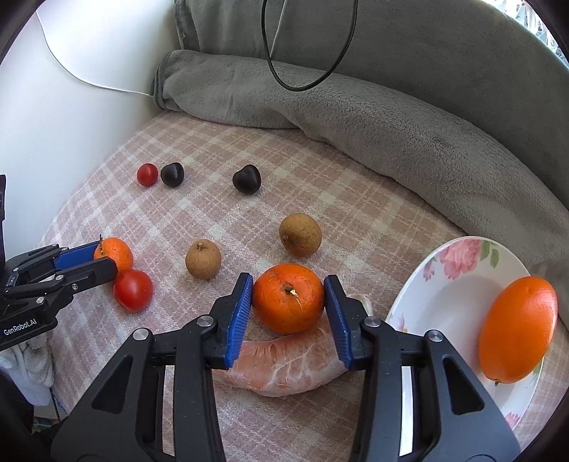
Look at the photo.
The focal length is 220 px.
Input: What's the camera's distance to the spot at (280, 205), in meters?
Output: Roughly 0.177 m from the viewpoint.
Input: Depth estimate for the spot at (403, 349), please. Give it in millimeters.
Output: 64 mm or so.
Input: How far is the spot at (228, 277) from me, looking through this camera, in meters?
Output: That's 0.147 m.
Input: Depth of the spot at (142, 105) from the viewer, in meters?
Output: The spot at (142, 105) sits about 0.270 m away.
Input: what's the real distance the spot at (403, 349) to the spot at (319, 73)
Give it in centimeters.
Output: I'd say 22.3 cm.
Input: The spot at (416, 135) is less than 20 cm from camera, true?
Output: Yes.
